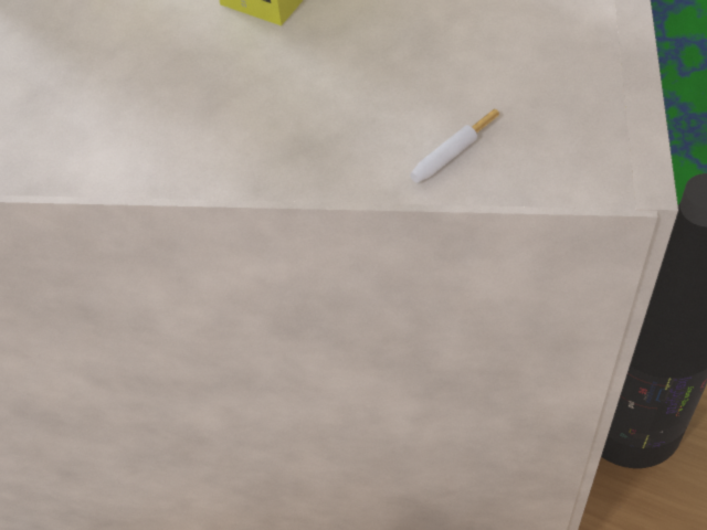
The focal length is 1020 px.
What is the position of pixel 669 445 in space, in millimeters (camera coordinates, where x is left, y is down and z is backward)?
(-258, 147, -836)

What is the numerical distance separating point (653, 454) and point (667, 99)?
1.684 feet

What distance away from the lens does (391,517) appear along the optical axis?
2.436 ft

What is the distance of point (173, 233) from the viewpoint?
0.48 meters

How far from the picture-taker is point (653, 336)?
0.70 metres

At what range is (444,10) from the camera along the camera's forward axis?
525mm

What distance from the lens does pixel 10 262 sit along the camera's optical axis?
1.667 feet

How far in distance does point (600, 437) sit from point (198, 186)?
0.997 feet

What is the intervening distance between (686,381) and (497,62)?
0.35 m

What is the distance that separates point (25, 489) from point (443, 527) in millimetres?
309

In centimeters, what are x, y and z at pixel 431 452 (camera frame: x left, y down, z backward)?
(-4.9, 11.8, -64.8)

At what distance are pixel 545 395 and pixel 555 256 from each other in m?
0.13

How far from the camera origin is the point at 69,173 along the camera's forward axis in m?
0.48

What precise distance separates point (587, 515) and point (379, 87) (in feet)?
1.59

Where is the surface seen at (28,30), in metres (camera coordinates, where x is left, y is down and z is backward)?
(0.170, -0.123, -0.536)

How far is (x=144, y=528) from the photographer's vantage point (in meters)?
0.80

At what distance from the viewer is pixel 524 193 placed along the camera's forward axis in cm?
45.2

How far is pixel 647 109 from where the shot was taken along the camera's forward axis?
0.48 metres
